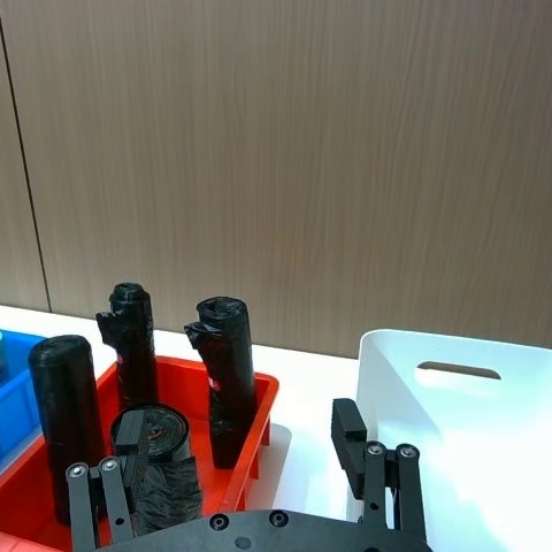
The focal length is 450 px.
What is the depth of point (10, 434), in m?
0.460
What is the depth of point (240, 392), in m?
0.415
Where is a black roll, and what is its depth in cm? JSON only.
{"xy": [61, 362], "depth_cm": 32.5}
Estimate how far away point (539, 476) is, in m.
0.417
